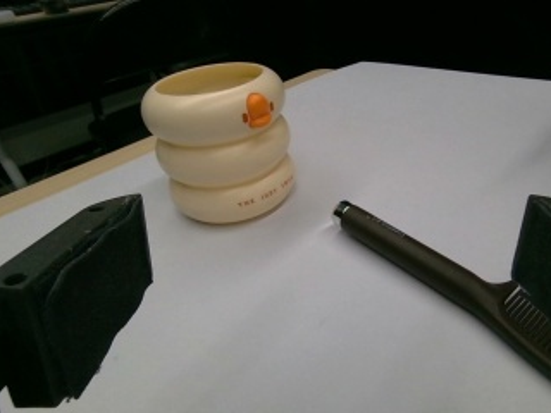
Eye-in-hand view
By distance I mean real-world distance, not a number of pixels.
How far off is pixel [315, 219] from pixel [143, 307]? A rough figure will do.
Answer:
0.13 m
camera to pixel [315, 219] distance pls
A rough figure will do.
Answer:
0.28 m
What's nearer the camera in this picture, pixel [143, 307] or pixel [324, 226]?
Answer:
pixel [143, 307]
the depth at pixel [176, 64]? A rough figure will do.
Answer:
1.04 m
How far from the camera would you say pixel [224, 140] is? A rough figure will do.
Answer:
0.25 m
